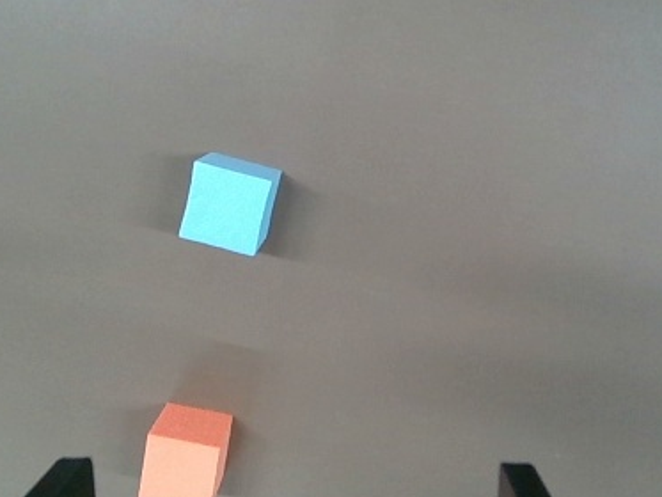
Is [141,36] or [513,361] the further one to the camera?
[513,361]

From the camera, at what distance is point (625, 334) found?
0.588 meters

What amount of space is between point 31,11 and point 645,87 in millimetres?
494

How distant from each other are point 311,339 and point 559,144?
266 mm

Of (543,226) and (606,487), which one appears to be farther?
(606,487)

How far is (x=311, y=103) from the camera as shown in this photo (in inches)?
21.76

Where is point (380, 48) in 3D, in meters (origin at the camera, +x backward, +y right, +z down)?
(-0.540, 0.040, -0.159)

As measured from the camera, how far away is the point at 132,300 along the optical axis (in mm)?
599

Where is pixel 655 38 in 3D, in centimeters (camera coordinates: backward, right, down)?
(-52.9, 25.7, -16.6)

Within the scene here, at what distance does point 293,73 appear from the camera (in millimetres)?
548

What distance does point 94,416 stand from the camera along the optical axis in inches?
24.68

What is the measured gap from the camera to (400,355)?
601 millimetres

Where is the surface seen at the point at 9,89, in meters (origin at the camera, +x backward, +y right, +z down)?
(-0.559, -0.261, -0.129)

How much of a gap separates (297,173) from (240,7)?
0.452 feet

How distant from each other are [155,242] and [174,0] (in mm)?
197

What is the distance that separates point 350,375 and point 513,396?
0.146m

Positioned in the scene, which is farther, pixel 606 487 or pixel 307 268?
pixel 606 487

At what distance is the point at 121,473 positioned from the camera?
2.100 feet

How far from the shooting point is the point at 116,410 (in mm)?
625

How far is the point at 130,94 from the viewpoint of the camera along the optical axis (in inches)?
21.92

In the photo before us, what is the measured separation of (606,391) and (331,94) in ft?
1.154
